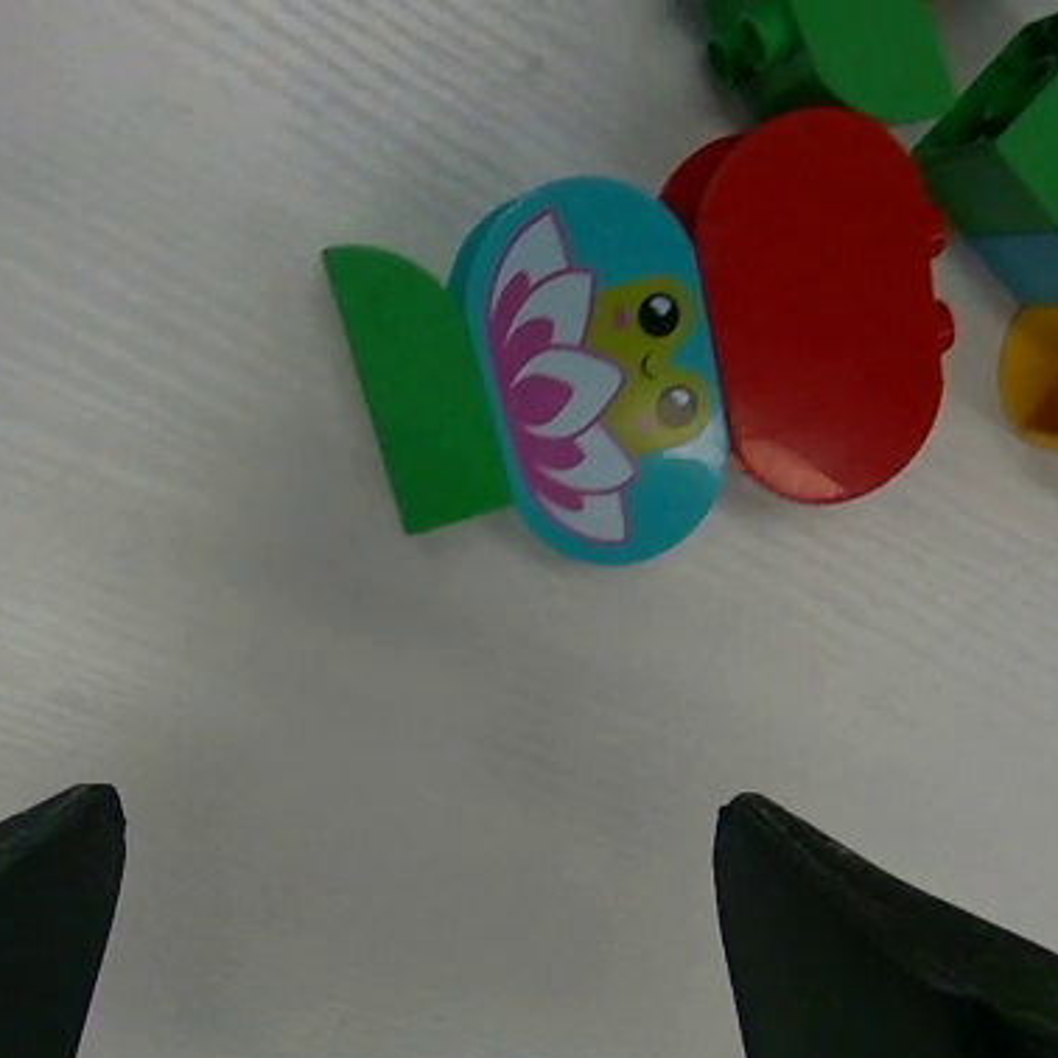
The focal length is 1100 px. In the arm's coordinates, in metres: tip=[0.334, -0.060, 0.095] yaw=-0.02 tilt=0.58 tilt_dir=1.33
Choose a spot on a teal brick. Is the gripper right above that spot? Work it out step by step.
Teal brick: pixel (589, 368)
Where the gripper would land: (372, 656)
Gap right in the image ≈ 0.034 m
Gap up in the image ≈ 0.058 m
Image right, in the arm's axes = (cos(yaw), sin(yaw)) = (cos(-0.02), sin(-0.02)) = (1.000, -0.020)
Image up, in the arm's axes = (-sin(yaw), cos(yaw)) = (0.020, 1.000)
Move = gap right × image right + gap up × image up = 0.034 × (1.000, -0.020) + 0.058 × (0.020, 1.000) = (0.035, 0.057) m
Goal = tip + move = (0.334, -0.060) + (0.035, 0.057) = (0.369, -0.003) m
Distance to move = √(0.035² + 0.057²) = 0.067 m
Lined up (within 0.02 m)? 0.067 ≥ 0.02, so no
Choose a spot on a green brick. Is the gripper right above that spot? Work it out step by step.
Green brick: pixel (393, 379)
Where the gripper would land: (372, 656)
Gap right in the image ≈ 0.002 m
Gap up in the image ≈ 0.056 m
Image right, in the arm's axes = (cos(yaw), sin(yaw)) = (cos(-0.02), sin(-0.02)) = (1.000, -0.020)
Image up, in the arm's axes = (-sin(yaw), cos(yaw)) = (0.020, 1.000)
Move = gap right × image right + gap up × image up = 0.002 × (1.000, -0.020) + 0.056 × (0.020, 1.000) = (0.003, 0.056) m
Goal = tip + move = (0.334, -0.060) + (0.003, 0.056) = (0.337, -0.004) m
Distance to move = √(0.003² + 0.056²) = 0.056 m
Lined up (within 0.02 m)? 0.056 ≥ 0.02, so no
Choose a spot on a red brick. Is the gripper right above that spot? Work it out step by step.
Red brick: pixel (827, 295)
Where the gripper would land: (372, 656)
Gap right in the image ≈ 0.073 m
Gap up in the image ≈ 0.068 m
Image right, in the arm's axes = (cos(yaw), sin(yaw)) = (cos(-0.02), sin(-0.02)) = (1.000, -0.020)
Image up, in the arm's axes = (-sin(yaw), cos(yaw)) = (0.020, 1.000)
Move = gap right × image right + gap up × image up = 0.073 × (1.000, -0.020) + 0.068 × (0.020, 1.000) = (0.074, 0.067) m
Goal = tip + move = (0.334, -0.060) + (0.074, 0.067) = (0.408, 0.007) m
Distance to move = √(0.074² + 0.067²) = 0.100 m
Lined up (within 0.02 m)? 0.100 ≥ 0.02, so no
